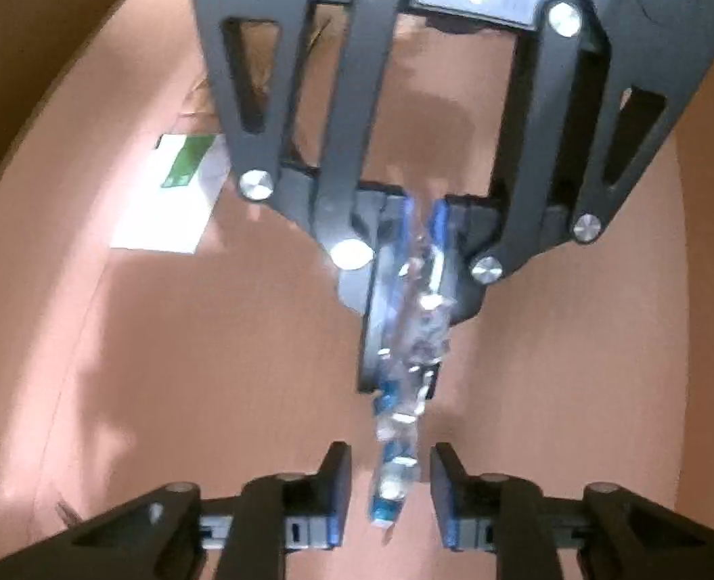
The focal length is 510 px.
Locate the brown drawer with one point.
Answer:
[185, 398]

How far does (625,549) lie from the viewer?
0.063m

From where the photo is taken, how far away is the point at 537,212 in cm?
12.5

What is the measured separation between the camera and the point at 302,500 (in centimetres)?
10.2

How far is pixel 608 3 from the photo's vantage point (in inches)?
3.61

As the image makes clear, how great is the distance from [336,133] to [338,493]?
0.271 feet

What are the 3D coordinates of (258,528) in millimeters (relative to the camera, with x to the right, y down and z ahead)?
(-18, 41, 79)

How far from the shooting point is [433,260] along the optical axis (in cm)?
13.8

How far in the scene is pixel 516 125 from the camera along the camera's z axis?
0.115 metres

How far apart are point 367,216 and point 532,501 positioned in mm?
79

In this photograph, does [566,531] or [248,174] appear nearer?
[566,531]

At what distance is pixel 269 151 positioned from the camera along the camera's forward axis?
116 mm

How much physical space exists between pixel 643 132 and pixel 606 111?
0.047 ft

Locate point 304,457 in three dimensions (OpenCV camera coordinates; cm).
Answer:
(-2.4, 7.4, 21.3)

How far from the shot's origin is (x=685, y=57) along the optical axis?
0.096m

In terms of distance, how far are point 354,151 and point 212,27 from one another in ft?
0.149

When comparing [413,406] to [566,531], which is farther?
[413,406]

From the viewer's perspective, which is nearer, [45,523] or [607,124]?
[607,124]
